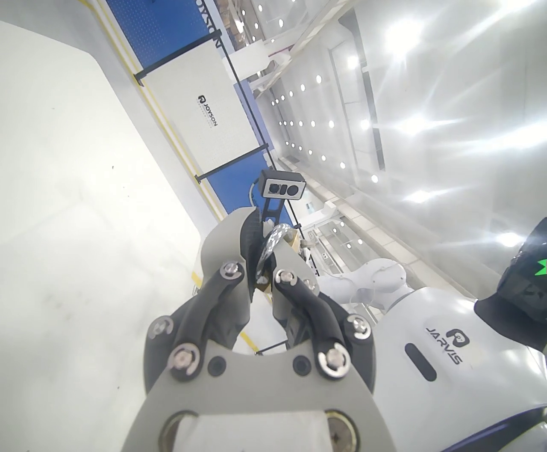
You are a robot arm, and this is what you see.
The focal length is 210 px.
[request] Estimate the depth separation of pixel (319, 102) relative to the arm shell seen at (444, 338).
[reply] Approx. 21 ft
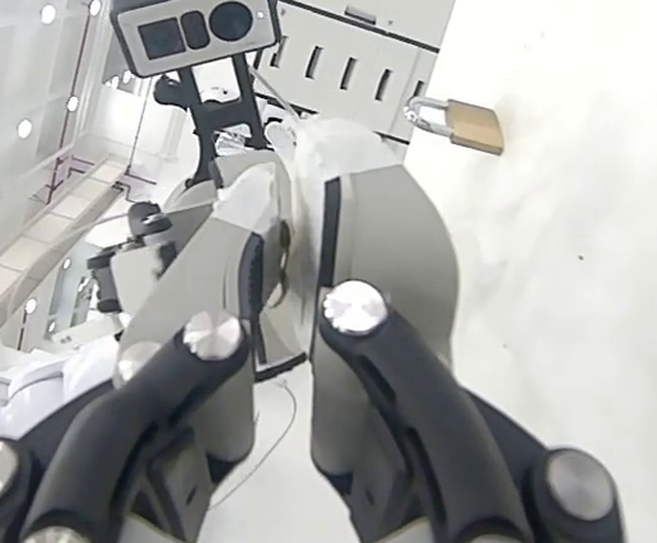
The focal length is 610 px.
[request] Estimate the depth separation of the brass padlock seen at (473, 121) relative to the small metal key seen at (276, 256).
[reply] Approx. 1 ft
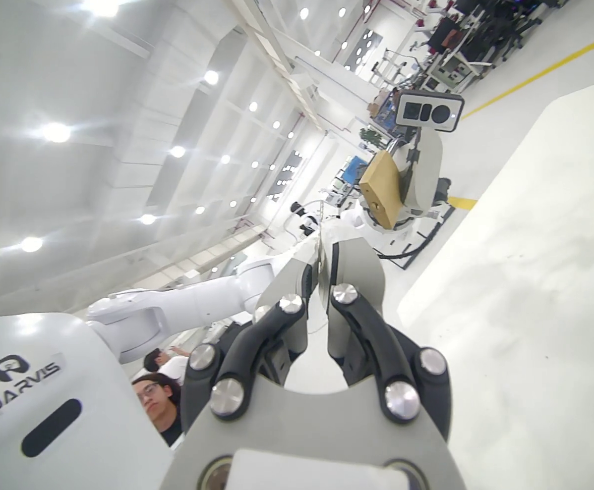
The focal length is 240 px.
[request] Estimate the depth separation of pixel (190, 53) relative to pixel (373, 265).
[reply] Approx. 10 ft
